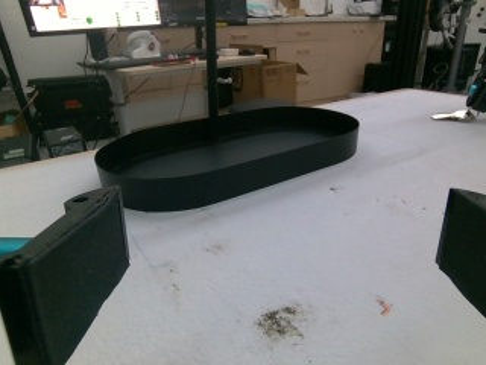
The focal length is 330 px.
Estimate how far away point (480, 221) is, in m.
0.080
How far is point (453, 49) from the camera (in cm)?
311.9
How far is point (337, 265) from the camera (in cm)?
20.3
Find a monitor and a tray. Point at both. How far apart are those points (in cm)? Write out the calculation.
Monitor: at (55, 17), depth: about 138.6 cm
Tray: at (186, 165), depth: about 35.7 cm
Offset across the image: about 101.5 cm
Depth offset = 138.6 - 35.7 = 102.9 cm
Distance = sqrt(offset across the image^2 + depth offset^2) = sqrt(101.5^2 + 102.9^2) = 144.5 cm
